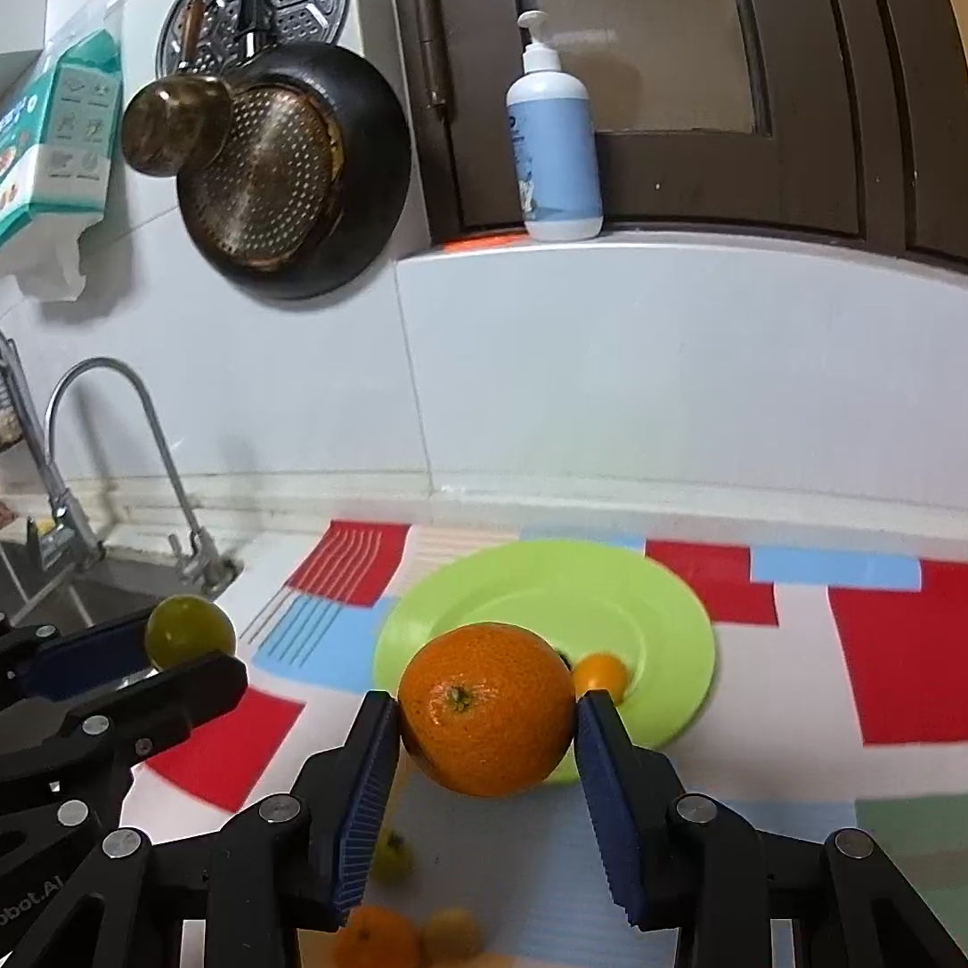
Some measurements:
Is the large orange seen at (485, 694)'s width under 6 cm? Write 1 for yes and 0 for no. 1
Which is farther out, the small orange fruit seen at (599, 670) or the lime-green plate seen at (589, 597)? Answer in a sentence. Of the pair the small orange fruit seen at (599, 670) and the lime-green plate seen at (589, 597), the one farther out is the lime-green plate.
Compare the depth of the green tomato-like fruit seen at (183, 626) and the large orange seen at (485, 694); which is closer to the camera? Answer in a sentence. Comparing how far the green tomato-like fruit seen at (183, 626) and the large orange seen at (485, 694) are from the camera, the nearer is the large orange.
